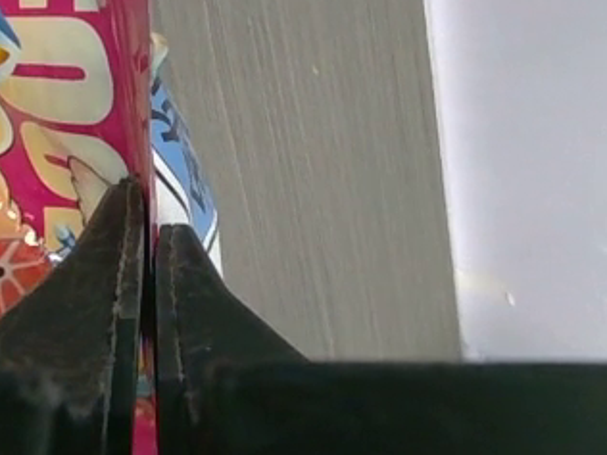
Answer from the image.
Which is farther out, the spot at pixel (x=525, y=8) or the spot at pixel (x=458, y=150)? -> the spot at pixel (x=458, y=150)
Which is farther out, the spot at pixel (x=437, y=16) or the spot at pixel (x=266, y=100)? -> the spot at pixel (x=437, y=16)
Which is farther out, the spot at pixel (x=296, y=388) or the spot at pixel (x=319, y=175)? -> the spot at pixel (x=319, y=175)
At what distance from the camera does the spot at pixel (x=456, y=290) appear? -> 740 millimetres
Distance from the spot at pixel (x=266, y=100) to the spot at pixel (x=319, y=175)? -> 78 millimetres
